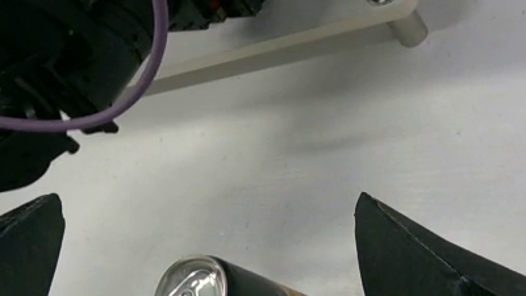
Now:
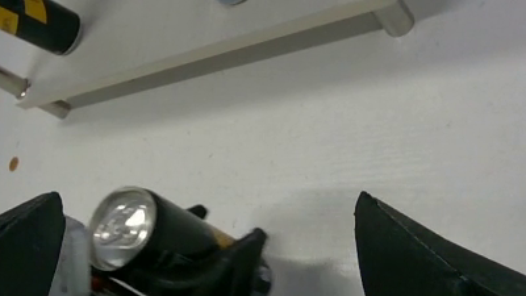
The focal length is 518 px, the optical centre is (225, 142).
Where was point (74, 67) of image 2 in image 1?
hidden
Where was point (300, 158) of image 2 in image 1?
[313, 162]
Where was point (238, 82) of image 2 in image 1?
[254, 86]
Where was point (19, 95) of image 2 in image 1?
hidden
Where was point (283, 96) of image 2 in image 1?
[297, 102]
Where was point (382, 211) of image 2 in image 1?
on the gripper
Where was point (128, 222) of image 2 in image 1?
moved
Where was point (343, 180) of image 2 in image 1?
[355, 184]
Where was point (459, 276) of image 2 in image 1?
on the gripper
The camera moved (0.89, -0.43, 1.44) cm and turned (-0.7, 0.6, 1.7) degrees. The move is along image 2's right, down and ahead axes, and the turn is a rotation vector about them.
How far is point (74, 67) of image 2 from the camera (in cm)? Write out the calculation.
Same point in image 1: hidden, so can't triangulate
Depth by eye ≈ 59.7 cm
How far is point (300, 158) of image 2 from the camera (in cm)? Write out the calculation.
Same point in image 1: (313, 162)
Lens distortion: small
Without the rotation = (313, 162) rotated by (0.7, -0.6, -1.7) degrees = (308, 153)
Parallax in x = 308 − 300 = 8 px, too small to triangulate
Depth by eye ≈ 43.1 cm
